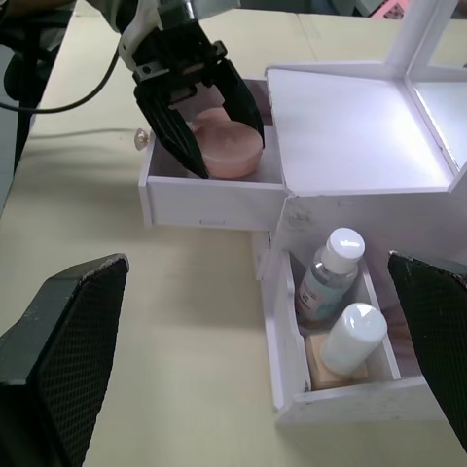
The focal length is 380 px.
Prompt: Trimming the image upward from its lower edge, which of the round compact or the white cap @ column 344, row 250 is the first to be trimmed off?
a) the round compact
b) the white cap
Response: b

Prompt: If y counts upward from the bottom of the image, does max(y of the round compact, y of the white cap @ column 344, row 250) equal the y of the round compact?
a) yes
b) no
Response: a

Prompt: Tap the round compact on its side farthest from the bottle @ column 329, row 277. Does it scoot left or right as the camera sees it?
a) left
b) right
Response: b

Prompt: Passing an item from the spot of the round compact to the spot of the white cap @ column 344, row 250, which image direction does it move: left or right?
a) left
b) right
Response: b

